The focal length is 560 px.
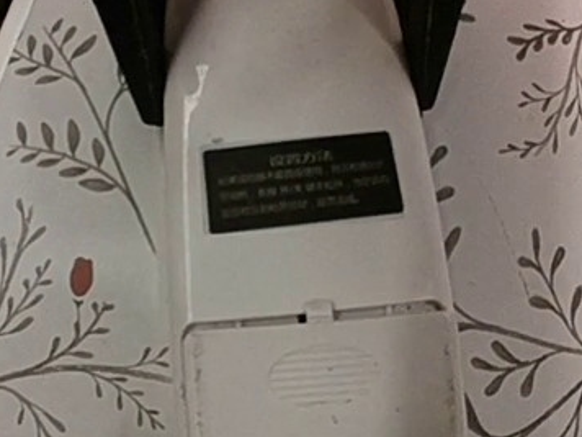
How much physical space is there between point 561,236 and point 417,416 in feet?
0.218

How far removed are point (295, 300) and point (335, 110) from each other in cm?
3.9

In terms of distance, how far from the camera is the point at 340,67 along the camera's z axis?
0.113 m

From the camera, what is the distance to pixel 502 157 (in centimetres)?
13.4

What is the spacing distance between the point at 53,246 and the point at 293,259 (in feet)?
0.187

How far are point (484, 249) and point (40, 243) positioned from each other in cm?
10.3

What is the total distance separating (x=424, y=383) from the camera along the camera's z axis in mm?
93

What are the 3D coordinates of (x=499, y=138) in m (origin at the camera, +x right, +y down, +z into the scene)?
(0.053, -0.021, 0.135)

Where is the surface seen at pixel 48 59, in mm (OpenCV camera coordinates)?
(-63, -41, 131)

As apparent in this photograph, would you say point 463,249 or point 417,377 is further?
point 463,249

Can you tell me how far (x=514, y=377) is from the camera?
119mm

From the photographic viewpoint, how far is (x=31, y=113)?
12.7cm

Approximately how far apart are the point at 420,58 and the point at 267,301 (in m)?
0.059

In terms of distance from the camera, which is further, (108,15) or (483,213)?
(483,213)

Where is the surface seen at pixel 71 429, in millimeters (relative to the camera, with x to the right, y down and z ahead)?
(-47, 45, 108)

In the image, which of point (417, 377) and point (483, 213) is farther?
point (483, 213)

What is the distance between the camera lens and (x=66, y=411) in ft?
0.359

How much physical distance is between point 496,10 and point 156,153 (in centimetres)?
10.3

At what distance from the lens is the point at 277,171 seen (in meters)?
0.106

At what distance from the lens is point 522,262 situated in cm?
12.7

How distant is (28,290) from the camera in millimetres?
116
